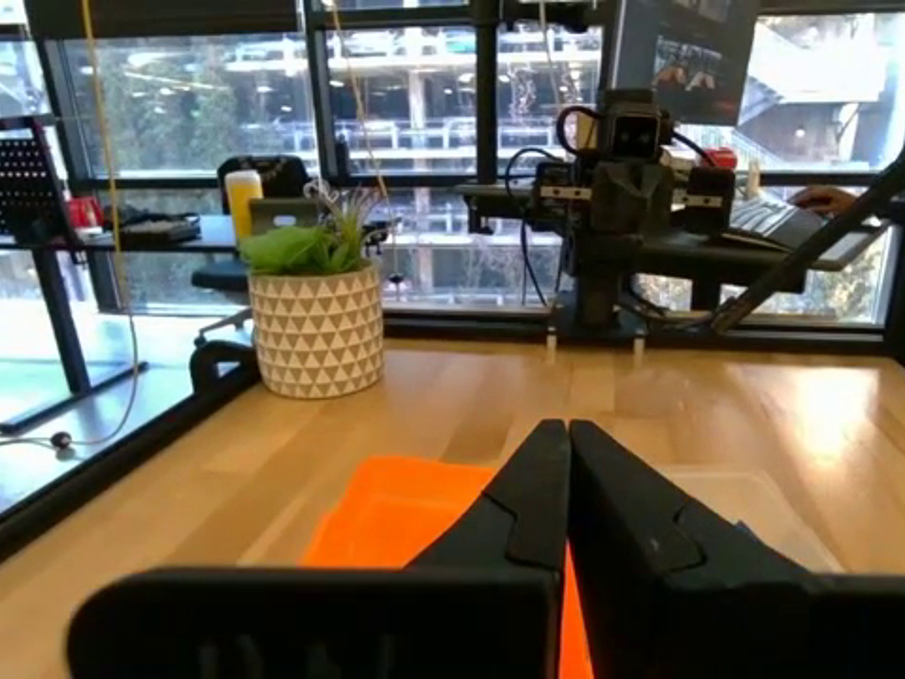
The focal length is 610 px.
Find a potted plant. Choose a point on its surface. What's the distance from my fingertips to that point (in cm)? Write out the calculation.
Where the fingertips would meet: at (569, 452), depth ≈ 11.0 cm
Potted plant: at (312, 280), depth ≈ 58.4 cm
Ahead = object depth - fingertip depth = 58.4 - 11.0 = 47.4 cm
Right of the fingertips ≈ -20.2 cm
Down from the fingertips ≈ -8.2 cm
Straight-line distance = √(ahead² + right² + down²) = √(47.4² + (-20.2)² + (-8.2)²) = 52.2 cm
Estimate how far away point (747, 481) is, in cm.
42.5
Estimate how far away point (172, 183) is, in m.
3.196
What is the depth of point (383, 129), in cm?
296.5
